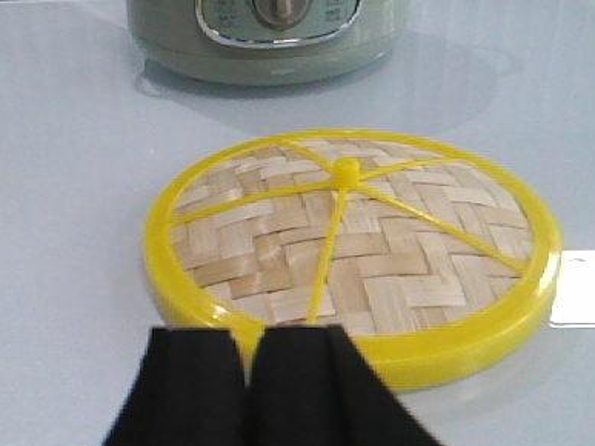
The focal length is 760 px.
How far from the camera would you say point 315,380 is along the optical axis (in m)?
0.100

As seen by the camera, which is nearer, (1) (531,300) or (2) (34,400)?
(2) (34,400)

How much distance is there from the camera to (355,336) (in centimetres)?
33.5

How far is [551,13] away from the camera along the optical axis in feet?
2.511

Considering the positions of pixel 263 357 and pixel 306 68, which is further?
pixel 306 68

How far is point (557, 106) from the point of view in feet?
1.920

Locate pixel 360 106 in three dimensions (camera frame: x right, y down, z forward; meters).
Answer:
(0.049, -0.090, 0.589)

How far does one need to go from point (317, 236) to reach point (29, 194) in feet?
0.688

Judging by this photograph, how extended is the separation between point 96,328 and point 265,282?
8.9cm

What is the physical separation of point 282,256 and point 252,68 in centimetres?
24.0

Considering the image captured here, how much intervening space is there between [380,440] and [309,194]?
32.4cm

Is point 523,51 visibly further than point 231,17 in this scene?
Yes

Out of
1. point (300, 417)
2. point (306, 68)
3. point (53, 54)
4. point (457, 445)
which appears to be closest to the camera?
point (300, 417)

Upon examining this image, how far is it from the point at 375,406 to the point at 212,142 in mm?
458

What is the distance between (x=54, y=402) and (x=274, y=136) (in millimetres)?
269

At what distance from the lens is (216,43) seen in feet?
1.835

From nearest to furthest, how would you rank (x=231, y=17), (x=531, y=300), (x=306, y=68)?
(x=531, y=300), (x=231, y=17), (x=306, y=68)

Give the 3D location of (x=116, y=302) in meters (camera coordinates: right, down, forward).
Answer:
(-0.094, 0.041, 0.389)

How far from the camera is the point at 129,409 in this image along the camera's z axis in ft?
0.302

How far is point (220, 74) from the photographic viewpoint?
1.898 ft

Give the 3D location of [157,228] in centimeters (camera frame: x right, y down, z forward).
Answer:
(-7.6, 0.3, 40.8)

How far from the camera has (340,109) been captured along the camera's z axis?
583 millimetres

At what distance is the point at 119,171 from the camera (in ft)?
1.652
